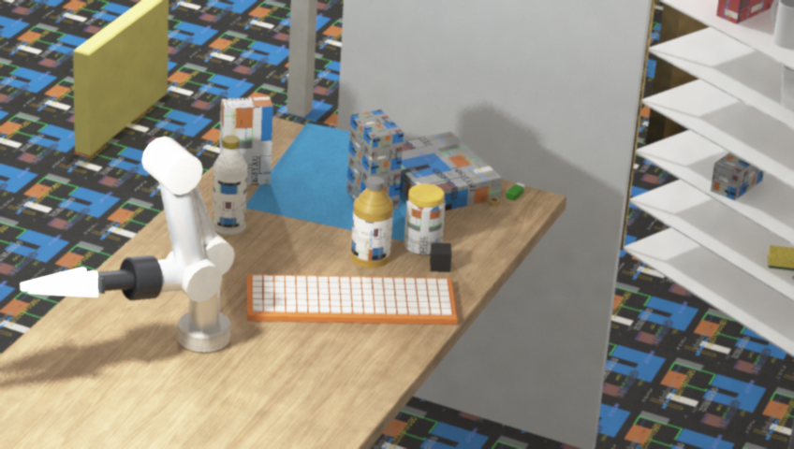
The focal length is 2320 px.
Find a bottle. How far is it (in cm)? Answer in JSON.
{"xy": [372, 225], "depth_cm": 407.5}
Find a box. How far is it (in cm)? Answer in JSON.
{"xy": [448, 170], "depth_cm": 434.2}
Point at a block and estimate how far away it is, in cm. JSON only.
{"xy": [440, 257], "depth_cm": 410.6}
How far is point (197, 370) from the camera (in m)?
3.814
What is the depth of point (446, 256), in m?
4.105
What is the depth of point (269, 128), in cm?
428.9
